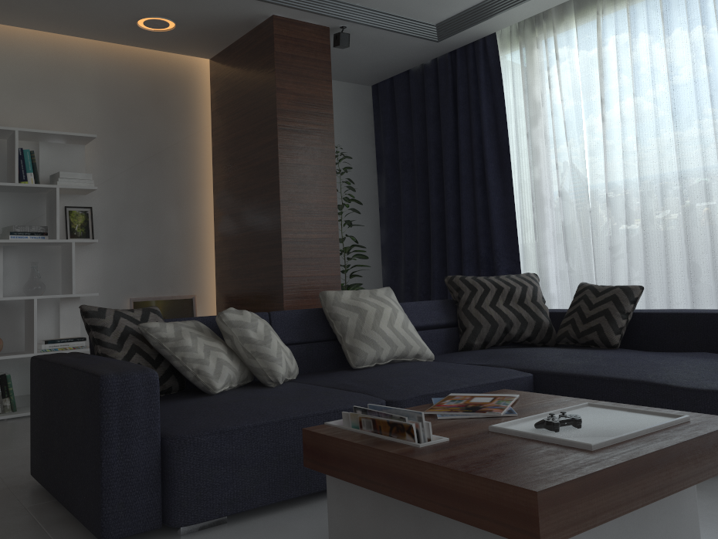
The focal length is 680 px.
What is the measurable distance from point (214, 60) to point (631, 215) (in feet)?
10.8

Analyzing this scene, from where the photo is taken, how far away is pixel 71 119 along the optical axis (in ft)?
15.9

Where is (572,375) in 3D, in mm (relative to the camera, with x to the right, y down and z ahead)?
(902, 446, 2903)

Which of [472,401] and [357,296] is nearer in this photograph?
[472,401]

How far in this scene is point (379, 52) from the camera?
5.33 meters

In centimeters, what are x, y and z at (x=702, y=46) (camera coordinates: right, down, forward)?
(201, -130, 388)

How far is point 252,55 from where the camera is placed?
187 inches

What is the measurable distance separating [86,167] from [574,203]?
3451mm

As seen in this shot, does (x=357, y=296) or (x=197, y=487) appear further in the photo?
(x=357, y=296)

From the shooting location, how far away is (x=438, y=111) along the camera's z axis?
5617 mm

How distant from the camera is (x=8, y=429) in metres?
3.96

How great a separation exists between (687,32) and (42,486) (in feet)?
13.3

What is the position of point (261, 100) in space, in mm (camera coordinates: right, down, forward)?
(-674, -1163, 4645)

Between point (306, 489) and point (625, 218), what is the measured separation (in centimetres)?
292

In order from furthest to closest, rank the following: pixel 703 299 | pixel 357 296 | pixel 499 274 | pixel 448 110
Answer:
pixel 448 110 > pixel 499 274 > pixel 703 299 > pixel 357 296

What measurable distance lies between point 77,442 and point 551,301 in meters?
3.47

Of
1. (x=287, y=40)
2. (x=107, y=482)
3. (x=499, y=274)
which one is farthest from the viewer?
(x=499, y=274)

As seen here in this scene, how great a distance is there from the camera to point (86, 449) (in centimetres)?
211

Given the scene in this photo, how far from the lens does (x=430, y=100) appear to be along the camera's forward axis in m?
5.61

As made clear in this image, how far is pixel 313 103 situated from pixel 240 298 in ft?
4.89

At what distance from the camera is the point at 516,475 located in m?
1.34

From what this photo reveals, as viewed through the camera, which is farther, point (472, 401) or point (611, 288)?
point (611, 288)

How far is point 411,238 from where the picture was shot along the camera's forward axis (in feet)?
19.4
